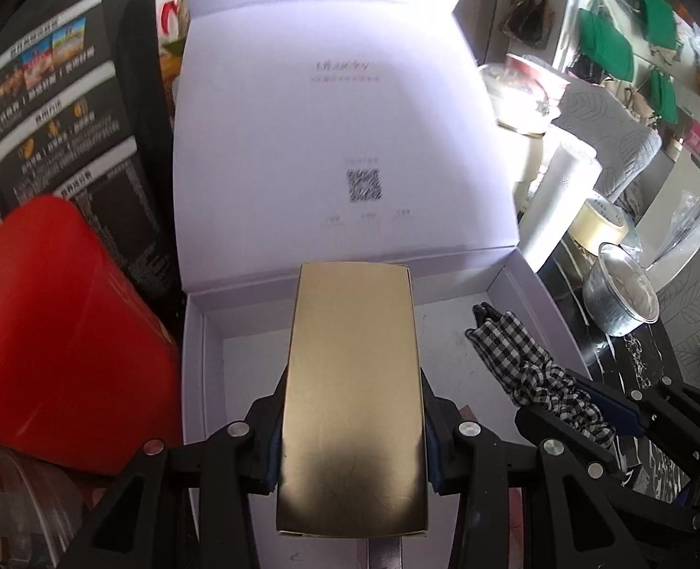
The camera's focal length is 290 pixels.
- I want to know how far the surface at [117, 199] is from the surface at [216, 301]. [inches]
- around 3.4 inches
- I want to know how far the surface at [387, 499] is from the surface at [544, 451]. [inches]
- around 1.9 inches
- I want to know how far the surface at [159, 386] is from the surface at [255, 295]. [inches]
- around 3.0 inches
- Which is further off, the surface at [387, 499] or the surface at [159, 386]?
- the surface at [159, 386]
